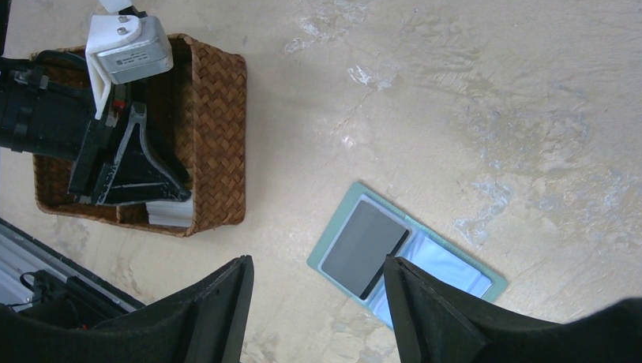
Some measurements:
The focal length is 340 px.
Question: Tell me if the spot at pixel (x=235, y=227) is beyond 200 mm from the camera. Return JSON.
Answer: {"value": true}

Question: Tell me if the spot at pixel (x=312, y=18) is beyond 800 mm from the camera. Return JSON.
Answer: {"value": false}

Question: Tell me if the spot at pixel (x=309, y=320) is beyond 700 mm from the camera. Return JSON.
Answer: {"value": false}

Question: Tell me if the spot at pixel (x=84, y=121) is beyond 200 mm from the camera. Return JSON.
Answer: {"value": true}

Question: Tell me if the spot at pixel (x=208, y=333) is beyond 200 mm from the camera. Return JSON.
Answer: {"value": false}

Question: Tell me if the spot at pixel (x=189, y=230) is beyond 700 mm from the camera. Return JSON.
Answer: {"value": false}

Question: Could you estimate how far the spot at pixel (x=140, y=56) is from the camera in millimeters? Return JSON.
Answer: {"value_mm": 230}

